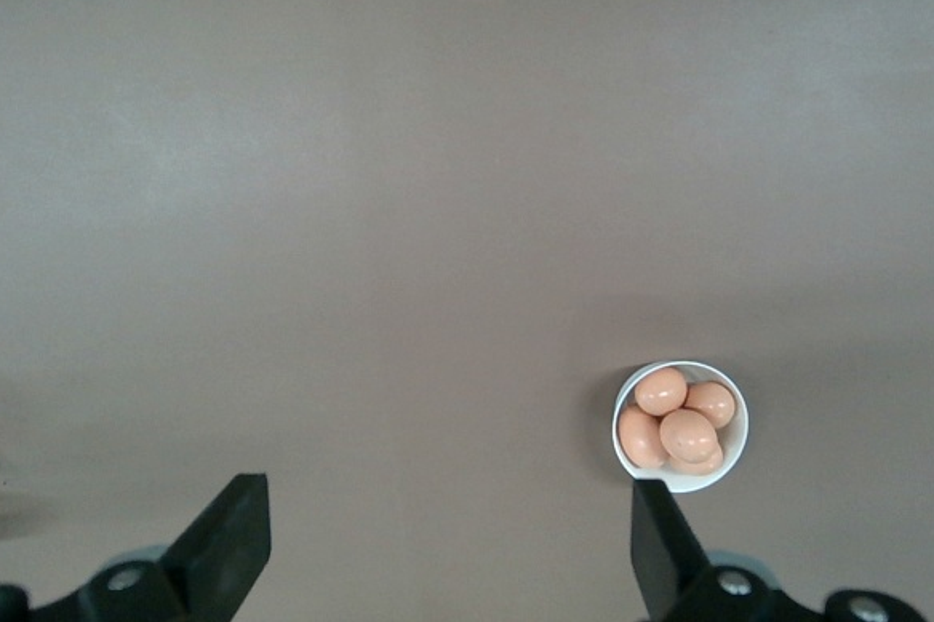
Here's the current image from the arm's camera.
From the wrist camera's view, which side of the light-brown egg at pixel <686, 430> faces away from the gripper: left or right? Right
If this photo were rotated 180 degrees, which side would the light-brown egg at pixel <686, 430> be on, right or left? Left
